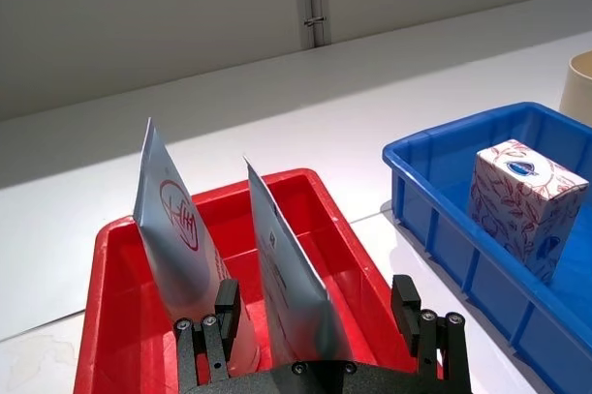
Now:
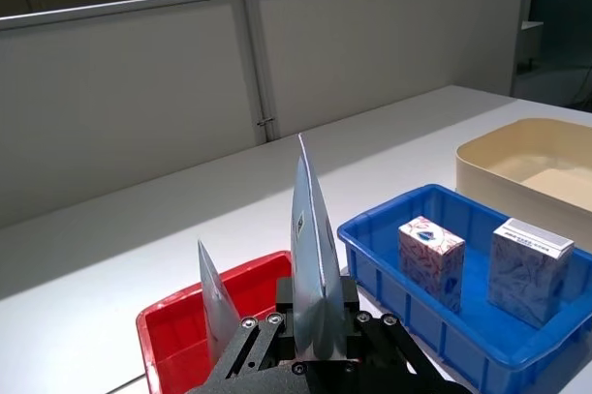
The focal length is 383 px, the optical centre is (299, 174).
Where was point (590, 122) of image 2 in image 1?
out of view
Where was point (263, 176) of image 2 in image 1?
[302, 84]
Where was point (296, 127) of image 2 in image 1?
[352, 32]
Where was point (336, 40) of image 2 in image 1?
out of view
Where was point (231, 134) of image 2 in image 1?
[271, 32]
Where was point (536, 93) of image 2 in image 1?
out of view
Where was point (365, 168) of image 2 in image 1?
[432, 84]
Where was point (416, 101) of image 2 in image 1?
[509, 10]
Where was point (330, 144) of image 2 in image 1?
[391, 54]
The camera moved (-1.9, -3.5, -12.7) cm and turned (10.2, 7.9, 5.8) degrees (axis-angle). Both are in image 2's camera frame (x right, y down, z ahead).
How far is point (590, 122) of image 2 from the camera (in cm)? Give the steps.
Match in image 1: out of view, so can't triangulate
Depth ≈ 82.1 cm
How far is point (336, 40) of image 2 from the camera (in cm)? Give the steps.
Match in image 1: out of view, so can't triangulate
Depth ≈ 89.4 cm
